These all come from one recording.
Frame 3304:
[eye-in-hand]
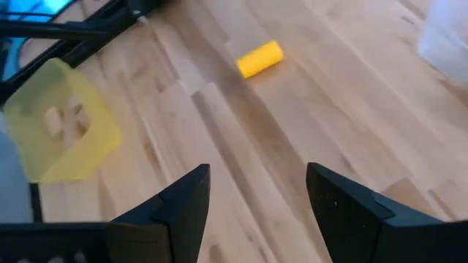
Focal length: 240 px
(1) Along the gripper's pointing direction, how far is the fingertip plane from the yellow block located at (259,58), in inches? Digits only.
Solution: 9.8
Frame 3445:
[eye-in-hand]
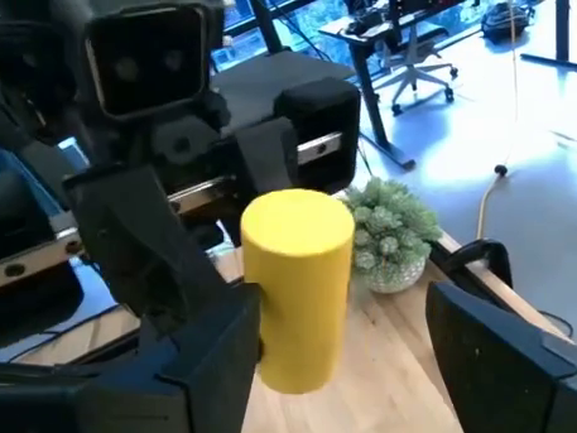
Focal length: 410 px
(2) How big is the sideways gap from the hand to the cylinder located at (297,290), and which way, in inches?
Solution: 0.5 left
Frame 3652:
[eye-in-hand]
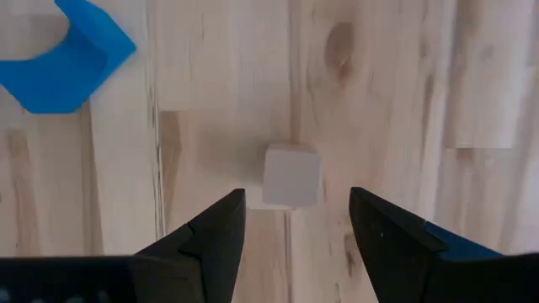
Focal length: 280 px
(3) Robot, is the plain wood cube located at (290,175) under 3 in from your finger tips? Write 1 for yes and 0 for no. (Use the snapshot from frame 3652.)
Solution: 1
